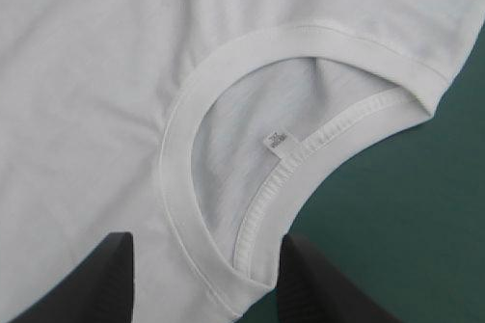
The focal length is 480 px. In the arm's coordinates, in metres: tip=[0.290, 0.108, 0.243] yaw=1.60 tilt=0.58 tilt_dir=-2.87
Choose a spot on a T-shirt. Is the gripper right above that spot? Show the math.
T-shirt: pixel (164, 88)
Going straight down, the gripper lands at: (242, 253)
Gap right in the image ≈ -0.049 m
Gap up in the image ≈ 0.100 m
Image right, in the arm's axes = (cos(yaw), sin(yaw)) = (cos(1.60), sin(1.60)) = (-0.029, 1.000)
Image up, in the arm's axes = (-sin(yaw), cos(yaw)) = (-1.000, -0.029)
Move = gap right × image right + gap up × image up = -0.049 × (-0.029, 1.000) + 0.100 × (-1.000, -0.029) = (-0.099, -0.052) m
Goal = tip + move = (0.290, 0.108) + (-0.099, -0.052) = (0.191, 0.056) m
Length of the move = √((-0.099)² + (-0.052)²) = 0.112 m
Lined up (within 0.02 m)? 0.112 ≥ 0.02, so no
